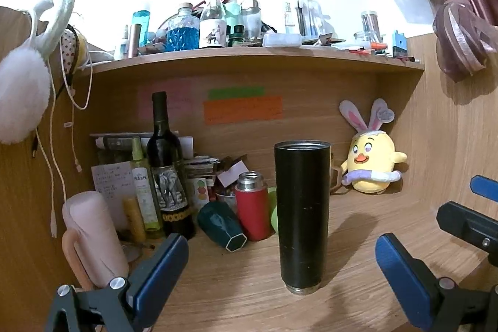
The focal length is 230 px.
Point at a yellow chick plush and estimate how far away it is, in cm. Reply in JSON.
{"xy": [373, 163], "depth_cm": 56.7}
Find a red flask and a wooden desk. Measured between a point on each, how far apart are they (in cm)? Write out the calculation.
Red flask: at (251, 205), depth ≈ 40.1 cm
Wooden desk: at (246, 331), depth ≈ 22.7 cm
Offset across the image ≈ 13.7 cm
Depth offset = 40.1 - 22.7 = 17.4 cm
Total distance = sqrt(offset across the image^2 + depth offset^2) = sqrt(13.7^2 + 17.4^2) = 22.1 cm
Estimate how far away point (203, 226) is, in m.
0.402
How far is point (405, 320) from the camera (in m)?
0.213
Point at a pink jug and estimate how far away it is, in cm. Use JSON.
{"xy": [93, 235], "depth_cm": 22.9}
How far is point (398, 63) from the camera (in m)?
0.423
